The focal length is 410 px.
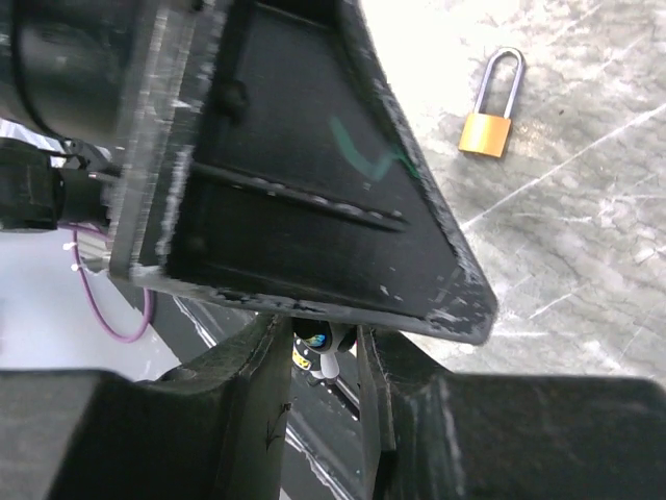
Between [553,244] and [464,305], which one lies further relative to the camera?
[553,244]

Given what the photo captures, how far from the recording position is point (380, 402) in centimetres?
5.5

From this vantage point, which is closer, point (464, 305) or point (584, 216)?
point (464, 305)

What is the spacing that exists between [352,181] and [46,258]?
0.654m

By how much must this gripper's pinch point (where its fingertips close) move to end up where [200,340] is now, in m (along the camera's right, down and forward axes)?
(-0.144, 0.079, 0.284)

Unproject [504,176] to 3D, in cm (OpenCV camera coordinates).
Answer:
(11.4, -4.9, 28.3)

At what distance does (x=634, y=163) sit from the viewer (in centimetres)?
24.7

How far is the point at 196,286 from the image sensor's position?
0.077 metres

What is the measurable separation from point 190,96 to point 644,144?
274mm

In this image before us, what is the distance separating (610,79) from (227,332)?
379 mm

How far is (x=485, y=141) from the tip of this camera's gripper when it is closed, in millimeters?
186

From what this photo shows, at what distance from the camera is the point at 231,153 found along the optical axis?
8.2 cm

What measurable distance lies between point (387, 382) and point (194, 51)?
0.215ft

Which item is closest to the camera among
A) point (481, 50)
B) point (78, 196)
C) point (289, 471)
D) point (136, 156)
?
point (136, 156)

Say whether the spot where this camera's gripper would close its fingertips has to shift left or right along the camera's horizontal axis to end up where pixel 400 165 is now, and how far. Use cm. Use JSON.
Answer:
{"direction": "right", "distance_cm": 1.9}

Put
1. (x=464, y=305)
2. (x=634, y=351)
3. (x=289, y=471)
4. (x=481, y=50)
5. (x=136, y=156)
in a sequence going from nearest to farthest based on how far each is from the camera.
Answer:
(x=136, y=156)
(x=464, y=305)
(x=634, y=351)
(x=481, y=50)
(x=289, y=471)

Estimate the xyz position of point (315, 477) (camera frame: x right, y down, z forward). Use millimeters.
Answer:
(-23, 207, 367)

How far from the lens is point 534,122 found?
0.272 metres

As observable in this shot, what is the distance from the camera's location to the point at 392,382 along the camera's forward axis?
0.070 m

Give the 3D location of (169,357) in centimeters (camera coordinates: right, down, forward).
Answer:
(-19.4, 12.4, 46.0)

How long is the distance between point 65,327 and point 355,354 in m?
0.456

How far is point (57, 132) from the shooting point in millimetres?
118

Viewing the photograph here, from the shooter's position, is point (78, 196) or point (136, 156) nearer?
point (136, 156)

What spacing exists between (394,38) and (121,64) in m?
0.264

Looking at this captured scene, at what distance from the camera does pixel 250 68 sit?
8.1 centimetres

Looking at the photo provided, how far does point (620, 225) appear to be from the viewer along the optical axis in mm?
252

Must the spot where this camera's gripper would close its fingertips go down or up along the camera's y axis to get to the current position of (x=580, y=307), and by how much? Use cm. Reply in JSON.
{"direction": "down", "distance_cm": 2.1}
